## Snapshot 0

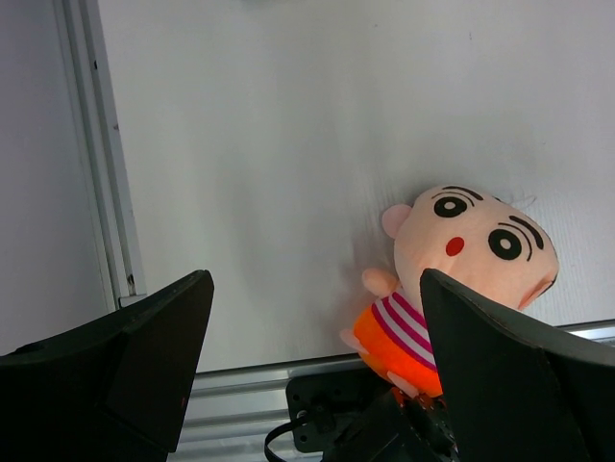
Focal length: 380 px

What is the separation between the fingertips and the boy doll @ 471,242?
15.4 centimetres
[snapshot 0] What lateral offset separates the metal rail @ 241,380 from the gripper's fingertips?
7.2 centimetres to the left
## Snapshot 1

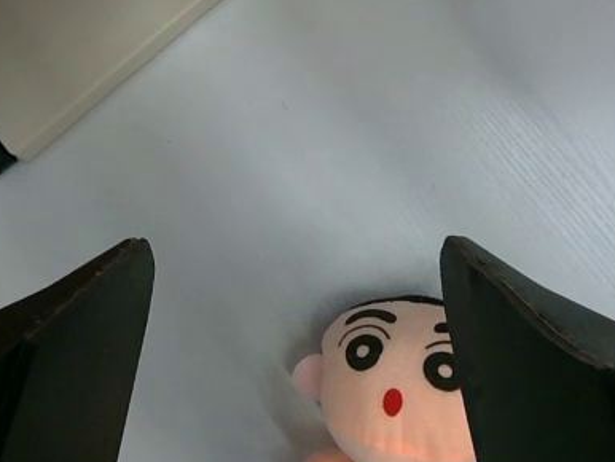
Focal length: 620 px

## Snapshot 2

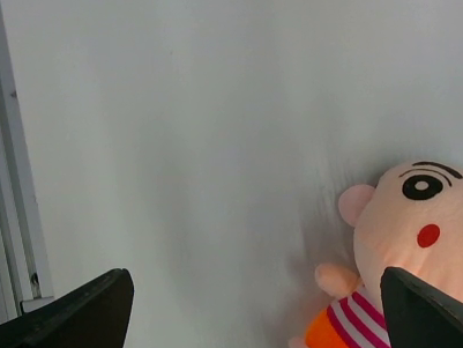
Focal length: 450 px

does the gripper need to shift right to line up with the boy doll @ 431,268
yes
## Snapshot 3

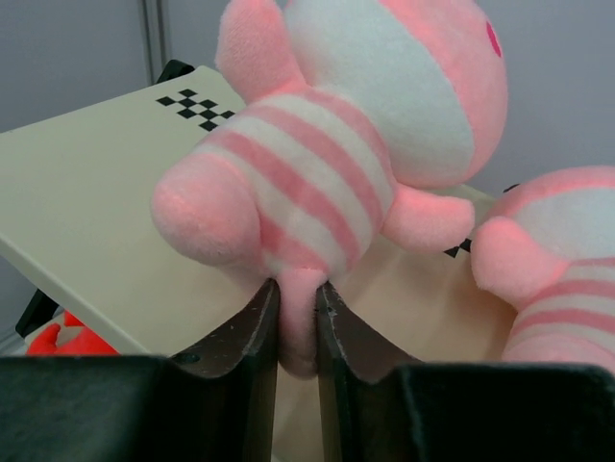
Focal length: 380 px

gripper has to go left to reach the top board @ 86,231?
yes
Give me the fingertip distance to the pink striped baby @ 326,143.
5.6 centimetres
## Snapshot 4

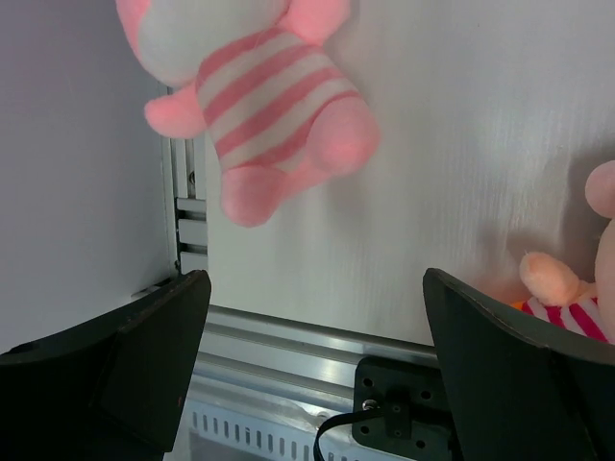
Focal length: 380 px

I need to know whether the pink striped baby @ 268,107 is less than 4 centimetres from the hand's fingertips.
no
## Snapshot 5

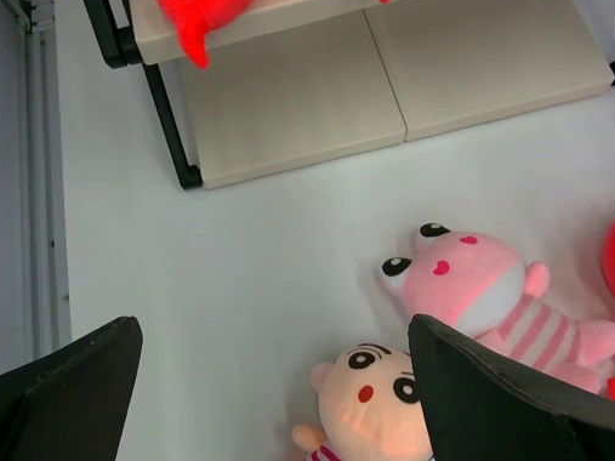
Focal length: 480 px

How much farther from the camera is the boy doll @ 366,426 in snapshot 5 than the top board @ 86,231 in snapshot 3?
17.1 centimetres
